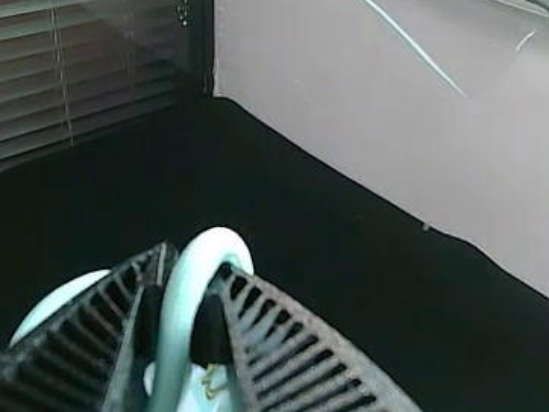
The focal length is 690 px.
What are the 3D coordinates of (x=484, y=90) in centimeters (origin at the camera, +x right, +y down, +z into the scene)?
(16.7, -9.3, 56.0)

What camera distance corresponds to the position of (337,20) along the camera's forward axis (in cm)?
64.9

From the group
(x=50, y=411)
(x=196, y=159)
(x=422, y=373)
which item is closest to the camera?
(x=50, y=411)

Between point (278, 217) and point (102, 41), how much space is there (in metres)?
0.279

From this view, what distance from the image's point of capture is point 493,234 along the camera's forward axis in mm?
624

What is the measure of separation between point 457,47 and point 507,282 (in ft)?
0.709

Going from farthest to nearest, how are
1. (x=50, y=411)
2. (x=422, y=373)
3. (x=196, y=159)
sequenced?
(x=196, y=159), (x=422, y=373), (x=50, y=411)

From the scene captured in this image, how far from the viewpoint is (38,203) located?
693 millimetres

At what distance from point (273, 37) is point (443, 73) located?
0.217 metres

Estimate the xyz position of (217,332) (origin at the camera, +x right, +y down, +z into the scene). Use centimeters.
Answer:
(-1.0, 2.2, 12.0)

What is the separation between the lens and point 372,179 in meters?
0.713

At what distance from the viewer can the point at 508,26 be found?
51.7 cm

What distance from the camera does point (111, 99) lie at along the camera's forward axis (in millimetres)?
789

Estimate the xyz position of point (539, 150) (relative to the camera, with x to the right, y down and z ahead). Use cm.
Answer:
(20.3, -4.4, 55.1)

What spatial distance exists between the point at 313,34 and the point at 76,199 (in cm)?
29.7

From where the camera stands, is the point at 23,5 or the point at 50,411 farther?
the point at 23,5

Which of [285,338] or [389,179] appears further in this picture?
[389,179]

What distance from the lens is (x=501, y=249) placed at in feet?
2.056

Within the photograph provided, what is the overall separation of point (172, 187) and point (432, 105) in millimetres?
284

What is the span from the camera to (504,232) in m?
0.614

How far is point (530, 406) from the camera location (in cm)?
53.6

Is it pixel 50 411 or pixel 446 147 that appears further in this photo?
pixel 446 147

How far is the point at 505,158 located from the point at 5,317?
1.417ft
